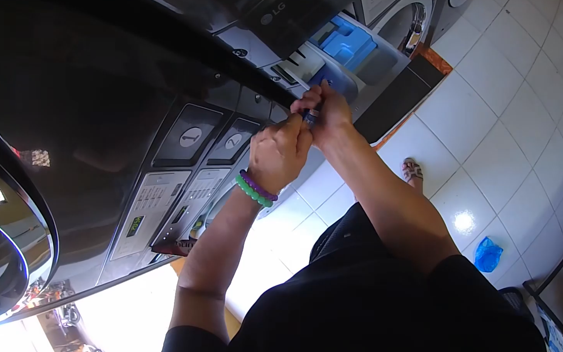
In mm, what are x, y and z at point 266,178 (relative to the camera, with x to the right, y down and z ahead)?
(-19, 3, 306)

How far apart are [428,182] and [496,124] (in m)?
0.564

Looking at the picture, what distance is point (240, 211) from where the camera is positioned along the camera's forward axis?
0.306 meters

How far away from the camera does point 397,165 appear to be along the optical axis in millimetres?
1161

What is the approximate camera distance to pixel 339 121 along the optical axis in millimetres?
307

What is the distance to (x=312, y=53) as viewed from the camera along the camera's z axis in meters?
0.406

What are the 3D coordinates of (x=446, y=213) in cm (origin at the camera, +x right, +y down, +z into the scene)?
(89.0, 21.3, 105.3)

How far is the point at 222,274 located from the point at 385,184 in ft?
0.872

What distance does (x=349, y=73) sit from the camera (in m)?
0.381

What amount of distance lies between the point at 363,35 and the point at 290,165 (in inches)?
11.03

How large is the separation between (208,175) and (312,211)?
0.949 meters

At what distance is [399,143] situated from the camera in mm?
1130

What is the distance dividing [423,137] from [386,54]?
2.936 feet

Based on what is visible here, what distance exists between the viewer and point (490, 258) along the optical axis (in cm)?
90.5

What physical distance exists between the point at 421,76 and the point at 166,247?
65.8 cm

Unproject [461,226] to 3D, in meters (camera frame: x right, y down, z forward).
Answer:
(0.994, 0.288, 1.020)

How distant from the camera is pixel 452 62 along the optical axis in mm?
967

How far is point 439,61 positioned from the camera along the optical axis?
101.0cm
